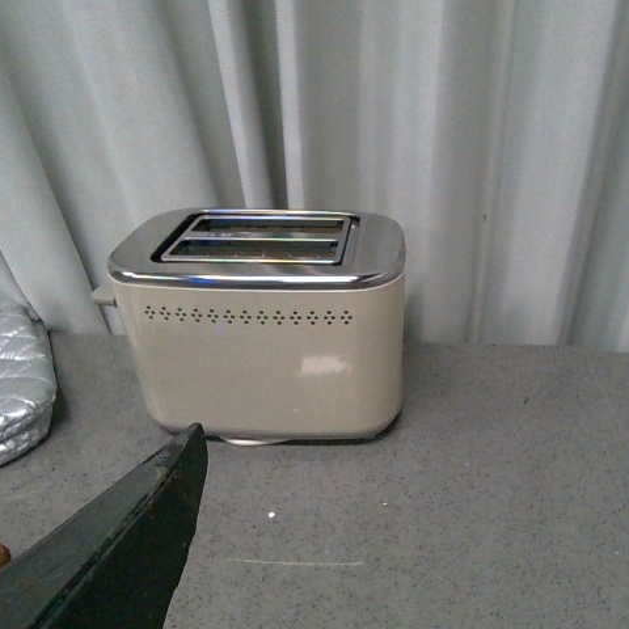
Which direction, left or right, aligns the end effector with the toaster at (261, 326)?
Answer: left
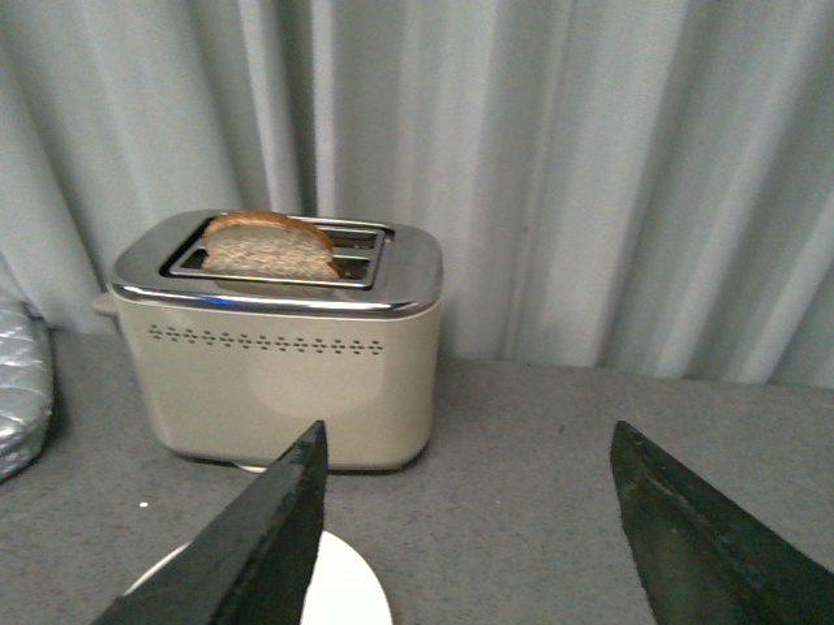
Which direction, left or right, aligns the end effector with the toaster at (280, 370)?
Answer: left
